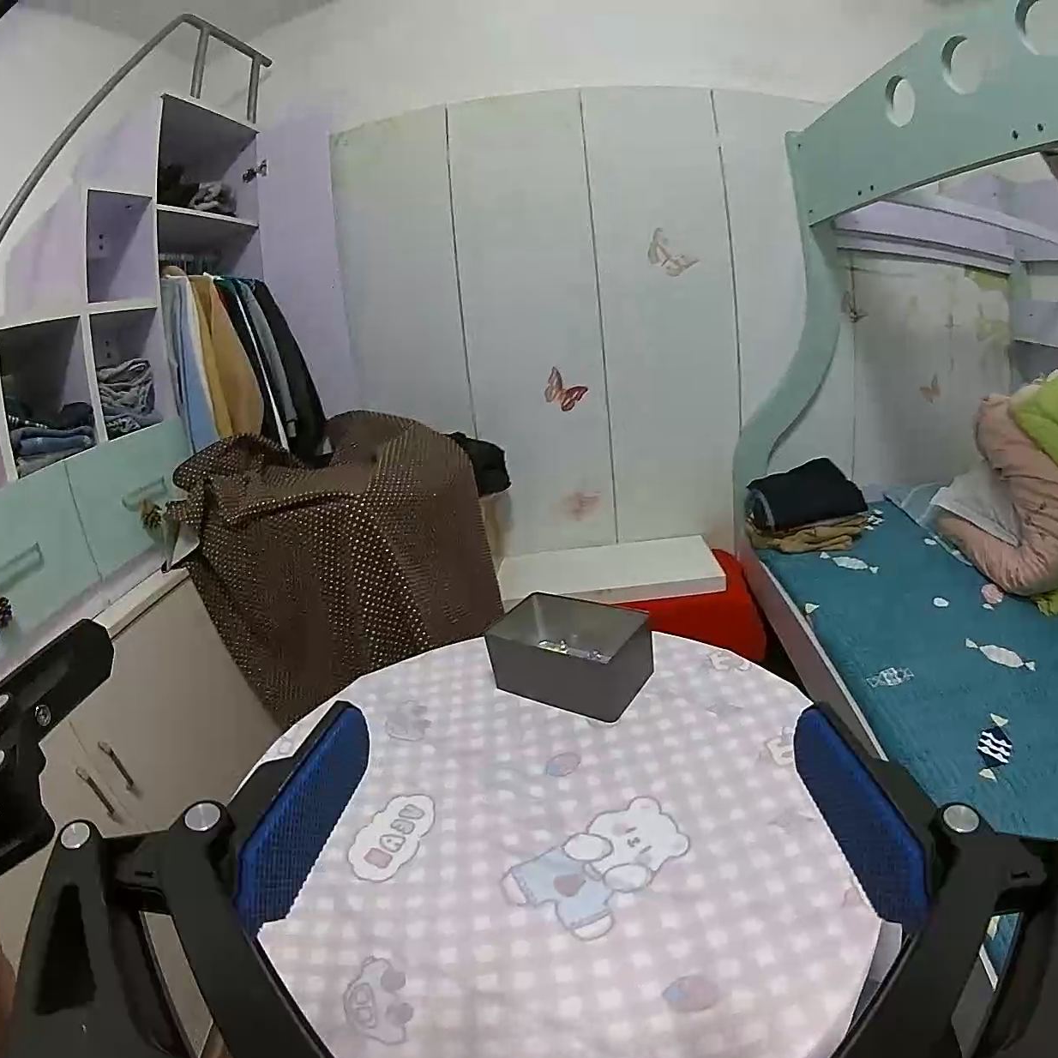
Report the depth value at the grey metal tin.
46.0 centimeters

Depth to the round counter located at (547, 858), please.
33.7 centimeters

